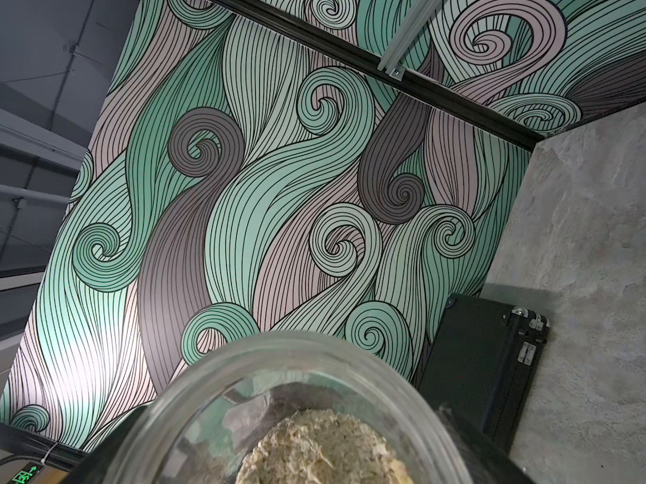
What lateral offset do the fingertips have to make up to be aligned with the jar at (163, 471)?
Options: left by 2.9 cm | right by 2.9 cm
left by 2.9 cm

